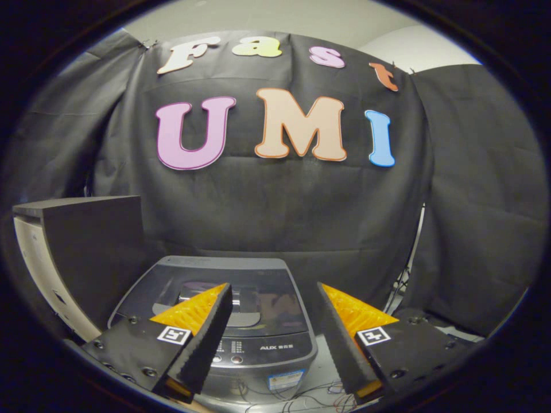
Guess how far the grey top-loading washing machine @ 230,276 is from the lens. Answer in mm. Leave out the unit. 410
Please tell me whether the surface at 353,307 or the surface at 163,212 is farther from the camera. surface at 163,212
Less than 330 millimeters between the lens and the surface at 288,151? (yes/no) no
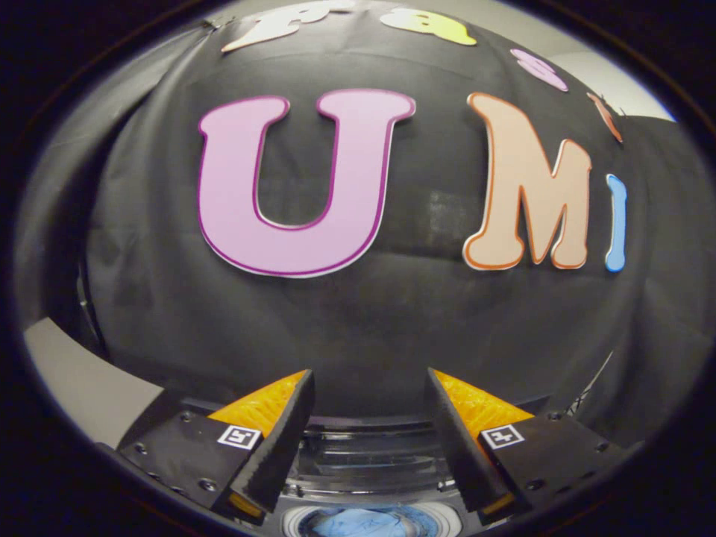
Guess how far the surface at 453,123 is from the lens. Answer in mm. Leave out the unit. 256
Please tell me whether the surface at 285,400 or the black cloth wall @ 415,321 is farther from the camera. black cloth wall @ 415,321
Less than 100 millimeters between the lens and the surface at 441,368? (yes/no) no
